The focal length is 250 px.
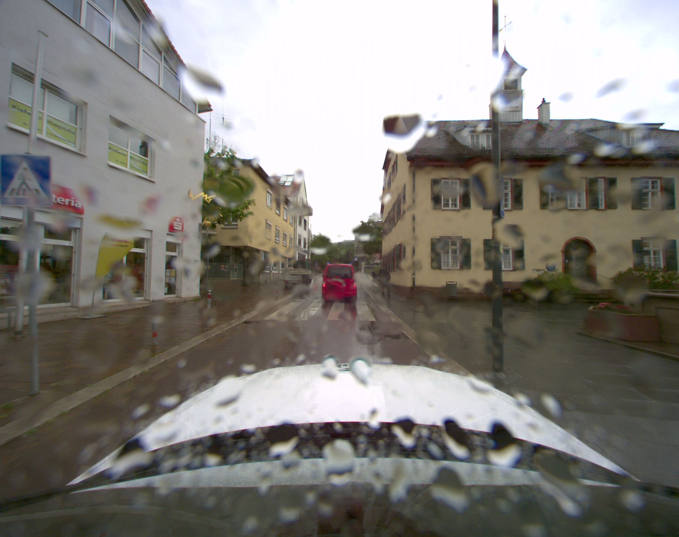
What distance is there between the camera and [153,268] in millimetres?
9774

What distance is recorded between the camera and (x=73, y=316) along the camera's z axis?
7.38 m

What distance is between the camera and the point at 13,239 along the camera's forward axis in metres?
6.44

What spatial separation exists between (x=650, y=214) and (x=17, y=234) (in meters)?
24.5

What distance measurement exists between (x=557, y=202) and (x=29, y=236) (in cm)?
1945

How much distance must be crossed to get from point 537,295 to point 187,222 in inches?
659

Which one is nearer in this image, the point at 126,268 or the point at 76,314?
the point at 76,314

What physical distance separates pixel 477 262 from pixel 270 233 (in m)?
20.8

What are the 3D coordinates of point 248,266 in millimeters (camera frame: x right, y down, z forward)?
(-9269, -30, 24656)

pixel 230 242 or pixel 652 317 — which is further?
pixel 230 242

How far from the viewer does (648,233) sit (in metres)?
12.7

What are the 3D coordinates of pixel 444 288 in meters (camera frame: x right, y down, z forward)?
(4.99, 1.04, 12.61)

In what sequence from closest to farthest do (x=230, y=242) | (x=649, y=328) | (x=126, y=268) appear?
1. (x=649, y=328)
2. (x=126, y=268)
3. (x=230, y=242)

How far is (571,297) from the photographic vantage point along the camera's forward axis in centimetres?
1218

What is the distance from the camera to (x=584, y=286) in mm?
13075

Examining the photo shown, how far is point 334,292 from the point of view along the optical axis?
11641 millimetres

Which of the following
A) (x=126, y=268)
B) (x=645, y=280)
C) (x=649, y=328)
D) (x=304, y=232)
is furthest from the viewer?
(x=304, y=232)

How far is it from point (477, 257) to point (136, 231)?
14817 mm

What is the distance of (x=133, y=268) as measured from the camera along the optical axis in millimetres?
9805

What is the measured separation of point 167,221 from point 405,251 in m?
11.1

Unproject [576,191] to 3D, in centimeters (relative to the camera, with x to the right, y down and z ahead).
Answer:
(1181, -379, 1295)

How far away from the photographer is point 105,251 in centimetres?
773

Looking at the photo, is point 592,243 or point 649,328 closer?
point 649,328
